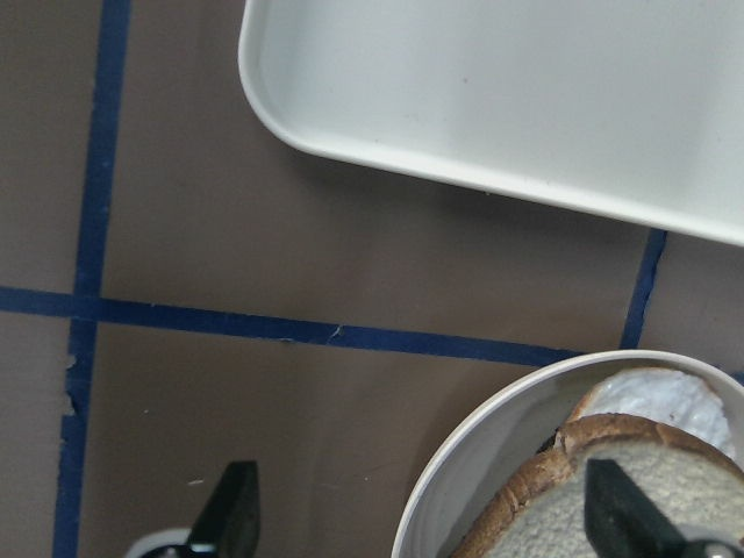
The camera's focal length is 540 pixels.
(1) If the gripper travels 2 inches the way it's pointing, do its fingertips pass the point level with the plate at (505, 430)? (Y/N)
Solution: N.
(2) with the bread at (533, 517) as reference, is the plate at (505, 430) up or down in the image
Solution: up
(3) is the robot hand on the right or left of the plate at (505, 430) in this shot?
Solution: left
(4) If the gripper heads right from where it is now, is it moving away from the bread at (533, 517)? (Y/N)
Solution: N.
